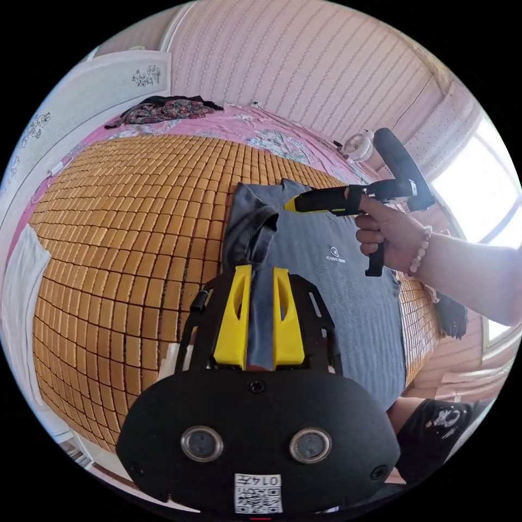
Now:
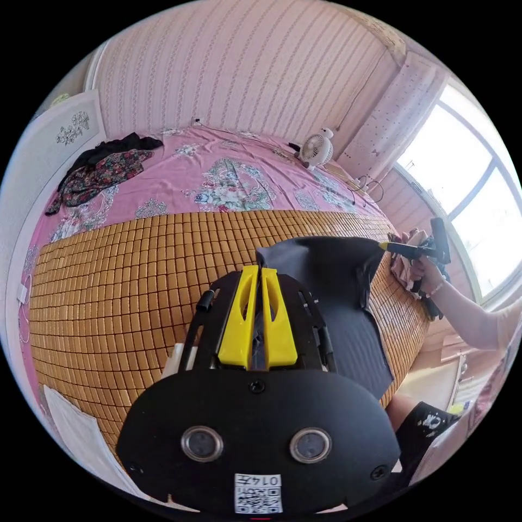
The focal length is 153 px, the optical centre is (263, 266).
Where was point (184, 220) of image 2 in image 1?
[233, 145]
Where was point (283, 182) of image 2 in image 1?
[322, 158]
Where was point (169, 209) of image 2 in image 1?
[222, 137]
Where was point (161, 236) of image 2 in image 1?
[210, 146]
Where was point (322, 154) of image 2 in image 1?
[361, 149]
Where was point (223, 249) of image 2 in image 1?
[260, 167]
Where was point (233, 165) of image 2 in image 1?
[281, 135]
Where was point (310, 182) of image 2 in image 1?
[346, 168]
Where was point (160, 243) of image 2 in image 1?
[209, 149]
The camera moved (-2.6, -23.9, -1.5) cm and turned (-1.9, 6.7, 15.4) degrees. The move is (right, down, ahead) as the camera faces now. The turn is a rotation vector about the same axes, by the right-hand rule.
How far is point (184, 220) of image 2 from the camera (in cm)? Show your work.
In image 1: (233, 145)
Lens distortion: too large to triangulate
Estimated depth ≈ 39.5 cm
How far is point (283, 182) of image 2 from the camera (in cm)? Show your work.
In image 1: (322, 158)
Lens distortion: too large to triangulate
Estimated depth ≈ 67.0 cm
